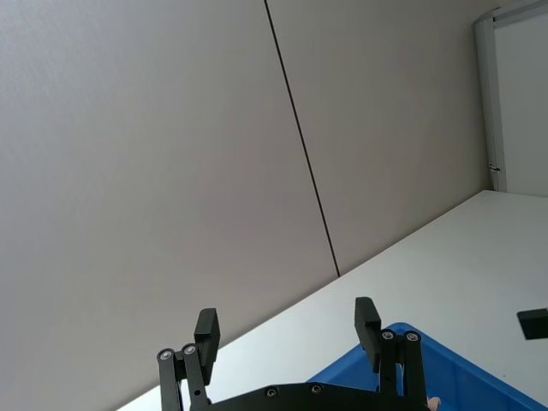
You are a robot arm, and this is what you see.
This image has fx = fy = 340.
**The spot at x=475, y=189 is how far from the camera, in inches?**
About 29.7 in

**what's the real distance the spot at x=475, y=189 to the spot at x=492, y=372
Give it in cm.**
About 50.2 cm

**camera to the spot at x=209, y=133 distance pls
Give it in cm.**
About 47.0 cm

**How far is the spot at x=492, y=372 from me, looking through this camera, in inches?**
About 13.9 in

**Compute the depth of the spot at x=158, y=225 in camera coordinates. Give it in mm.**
About 455 mm

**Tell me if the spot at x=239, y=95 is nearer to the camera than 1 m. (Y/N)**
Y

